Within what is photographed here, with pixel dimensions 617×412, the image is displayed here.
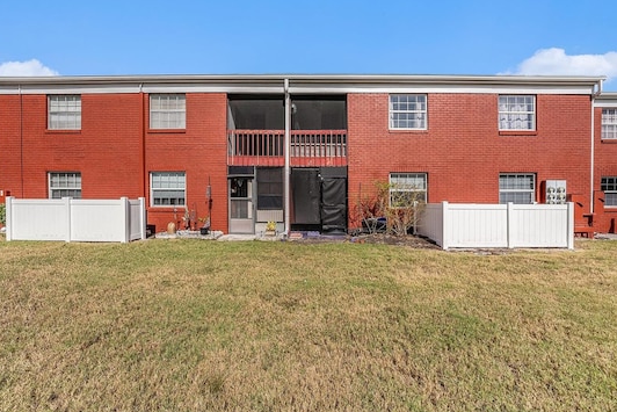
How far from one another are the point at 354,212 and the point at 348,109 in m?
3.83

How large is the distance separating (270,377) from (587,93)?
15.5 meters

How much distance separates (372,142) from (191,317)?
10029 mm

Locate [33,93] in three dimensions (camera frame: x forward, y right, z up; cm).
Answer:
(1301, -1028, 420)

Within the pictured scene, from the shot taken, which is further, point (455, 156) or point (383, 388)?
point (455, 156)

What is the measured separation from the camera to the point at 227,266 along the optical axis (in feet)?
24.0

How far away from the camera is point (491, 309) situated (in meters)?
4.99

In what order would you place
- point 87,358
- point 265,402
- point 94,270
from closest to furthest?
1. point 265,402
2. point 87,358
3. point 94,270

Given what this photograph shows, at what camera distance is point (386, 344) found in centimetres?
398

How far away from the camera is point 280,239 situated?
11.2 meters

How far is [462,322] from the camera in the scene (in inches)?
179

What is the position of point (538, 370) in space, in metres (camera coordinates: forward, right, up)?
(3.51, 2.30, -1.65)

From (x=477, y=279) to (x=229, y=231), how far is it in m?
8.96

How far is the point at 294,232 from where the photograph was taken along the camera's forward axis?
42.2 feet

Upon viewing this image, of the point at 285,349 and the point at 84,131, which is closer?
the point at 285,349

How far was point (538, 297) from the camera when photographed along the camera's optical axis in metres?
5.50

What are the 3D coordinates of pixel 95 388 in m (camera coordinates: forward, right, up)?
(3.17, -1.94, -1.66)

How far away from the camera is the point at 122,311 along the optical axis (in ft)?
15.8

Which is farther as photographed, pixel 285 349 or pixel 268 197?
pixel 268 197

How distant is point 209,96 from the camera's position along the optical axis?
1294 centimetres

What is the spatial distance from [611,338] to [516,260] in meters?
4.07

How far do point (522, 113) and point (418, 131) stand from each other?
3973 mm

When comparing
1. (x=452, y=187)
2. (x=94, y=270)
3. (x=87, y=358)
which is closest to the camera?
(x=87, y=358)
